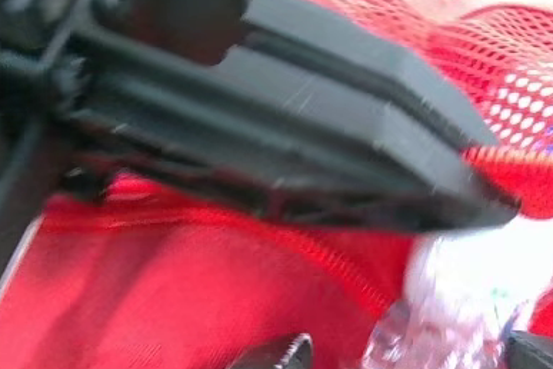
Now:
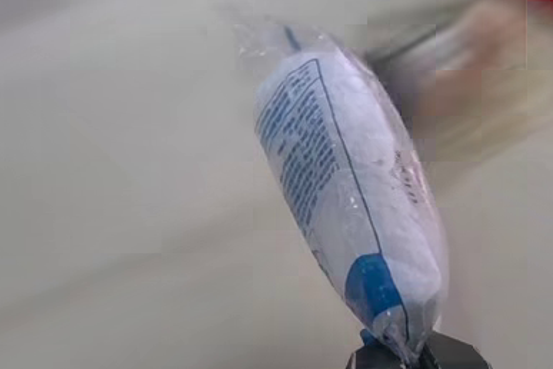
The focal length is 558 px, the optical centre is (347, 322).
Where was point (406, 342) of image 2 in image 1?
moved
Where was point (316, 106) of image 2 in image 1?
out of view
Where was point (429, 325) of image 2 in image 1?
moved
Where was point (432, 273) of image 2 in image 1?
moved
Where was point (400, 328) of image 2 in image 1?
moved
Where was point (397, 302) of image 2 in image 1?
moved
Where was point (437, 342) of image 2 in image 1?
on the gripper
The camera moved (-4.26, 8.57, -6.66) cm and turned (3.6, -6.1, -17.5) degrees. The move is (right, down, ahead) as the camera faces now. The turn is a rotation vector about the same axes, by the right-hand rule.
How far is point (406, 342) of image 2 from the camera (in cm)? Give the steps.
Same point in image 1: it moved, so can't triangulate
Depth ≈ 8.4 cm
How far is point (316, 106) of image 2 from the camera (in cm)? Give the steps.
Same point in image 1: out of view, so can't triangulate
Depth ≈ 10.3 cm
